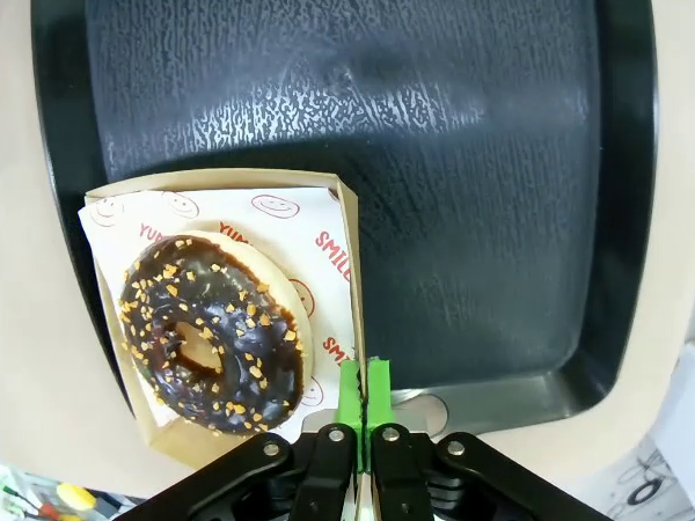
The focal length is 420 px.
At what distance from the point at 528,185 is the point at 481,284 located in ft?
0.184

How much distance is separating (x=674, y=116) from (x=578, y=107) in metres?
0.070

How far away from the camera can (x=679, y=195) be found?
18.9cm

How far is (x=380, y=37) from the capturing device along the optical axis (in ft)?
0.544

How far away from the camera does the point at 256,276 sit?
141 millimetres

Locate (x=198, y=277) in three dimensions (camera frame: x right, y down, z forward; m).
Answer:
(-0.053, 0.006, 0.144)

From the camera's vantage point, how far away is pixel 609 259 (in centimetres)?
19.3

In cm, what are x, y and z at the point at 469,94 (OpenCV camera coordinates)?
(5.5, -7.5, 17.4)

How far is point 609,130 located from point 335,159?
0.137 meters

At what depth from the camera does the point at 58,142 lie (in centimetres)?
16.3

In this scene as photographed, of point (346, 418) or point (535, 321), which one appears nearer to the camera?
point (346, 418)

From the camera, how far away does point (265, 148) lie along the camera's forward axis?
185mm

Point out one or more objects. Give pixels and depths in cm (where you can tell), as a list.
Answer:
- donut box [348, 234]
- black tray [472, 160]: 18.6 cm
- dark chocolate donut [254, 358]

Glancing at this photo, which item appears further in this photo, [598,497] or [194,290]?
[598,497]

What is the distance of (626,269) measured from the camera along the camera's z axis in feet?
0.604

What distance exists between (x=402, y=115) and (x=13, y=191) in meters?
0.235

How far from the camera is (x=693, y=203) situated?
0.190 meters

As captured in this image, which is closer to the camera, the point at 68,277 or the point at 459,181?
the point at 459,181
